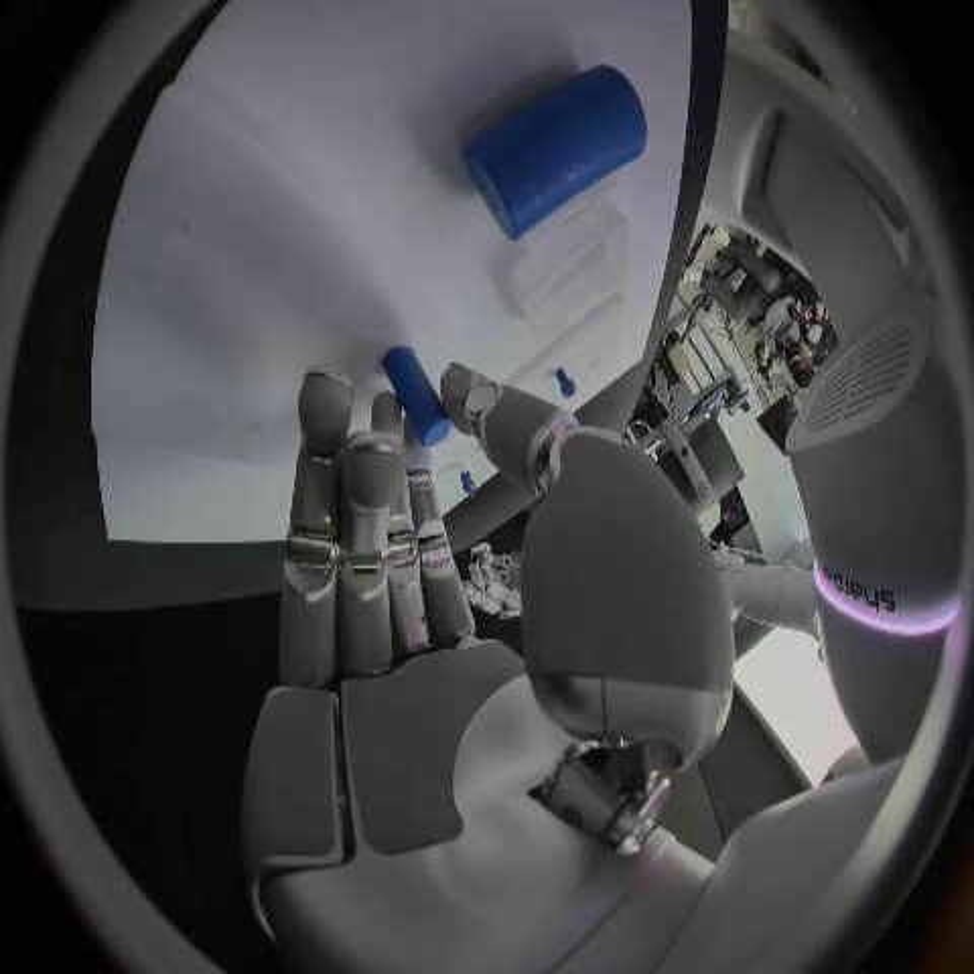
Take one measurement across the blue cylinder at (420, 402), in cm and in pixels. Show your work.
True size ≈ 4.2 cm
Endpoints: (395, 347), (438, 441)
Size in the image = √((438 − 395)² + (441 − 347)²) = 103 px
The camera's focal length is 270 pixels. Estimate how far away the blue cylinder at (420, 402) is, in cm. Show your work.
Distance from the camera = focal length × true size ÷ size in the image = 270 × 4.2 ÷ 103 = 11.0 cm
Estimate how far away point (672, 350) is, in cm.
108.9
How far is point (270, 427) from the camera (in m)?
0.118
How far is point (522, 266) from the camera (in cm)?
12.3
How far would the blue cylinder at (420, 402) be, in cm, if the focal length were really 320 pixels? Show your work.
Distance from the camera = focal length × true size ÷ size in the image = 320 × 4.2 ÷ 103 = 13.0 cm
